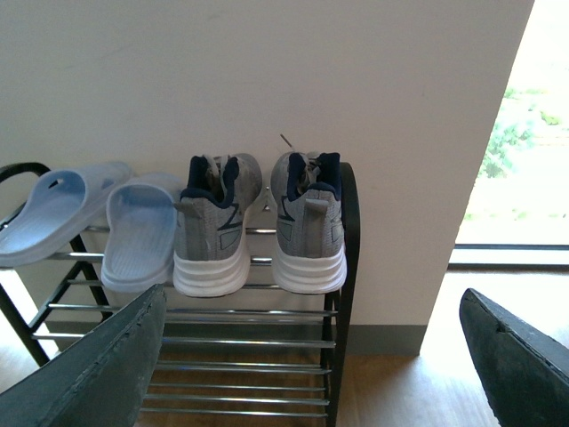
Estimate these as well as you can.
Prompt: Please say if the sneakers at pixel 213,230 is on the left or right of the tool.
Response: Should be left.

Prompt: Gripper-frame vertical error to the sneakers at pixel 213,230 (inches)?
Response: It's 4.2 inches down.

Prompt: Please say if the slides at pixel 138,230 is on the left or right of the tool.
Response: Should be left.

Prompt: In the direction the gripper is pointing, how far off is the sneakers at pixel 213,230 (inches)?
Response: Something like 8.0 inches.

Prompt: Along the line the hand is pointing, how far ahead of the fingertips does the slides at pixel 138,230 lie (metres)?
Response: Around 0.294 metres forward.

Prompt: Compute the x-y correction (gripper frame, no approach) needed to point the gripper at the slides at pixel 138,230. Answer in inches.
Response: It's 7.5 inches left and 6.4 inches down in the gripper's frame.

